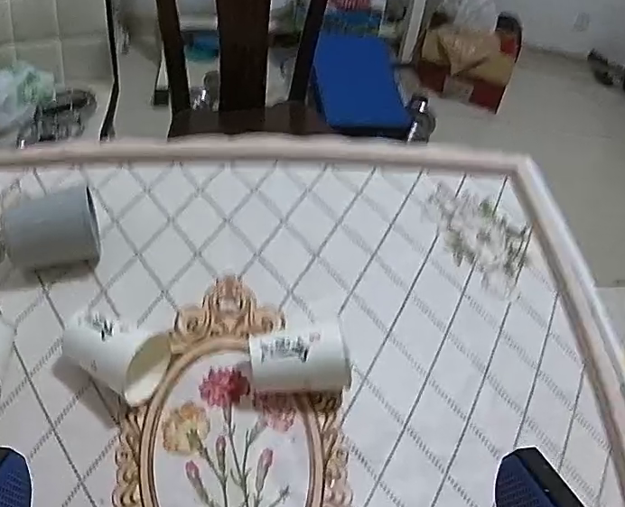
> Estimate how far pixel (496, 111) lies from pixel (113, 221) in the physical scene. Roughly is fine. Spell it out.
Two hundred five centimetres
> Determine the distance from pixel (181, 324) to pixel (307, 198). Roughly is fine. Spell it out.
Twenty-four centimetres
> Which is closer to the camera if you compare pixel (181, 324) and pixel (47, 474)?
Pixel (47, 474)
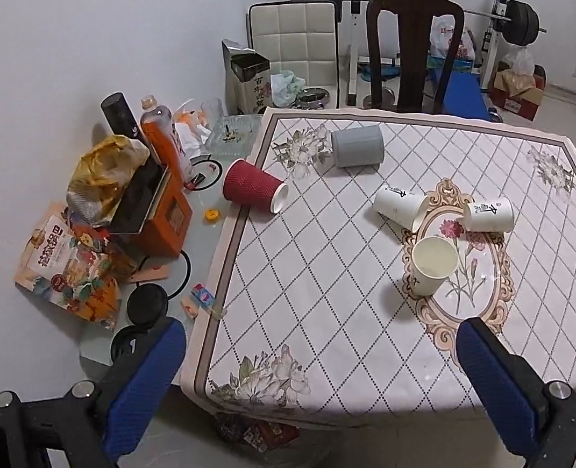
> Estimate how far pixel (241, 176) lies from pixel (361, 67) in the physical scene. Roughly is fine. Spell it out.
Two hundred fourteen centimetres
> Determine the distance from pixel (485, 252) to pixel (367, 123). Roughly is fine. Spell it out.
Forty-four centimetres
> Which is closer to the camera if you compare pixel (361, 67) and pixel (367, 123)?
Pixel (367, 123)
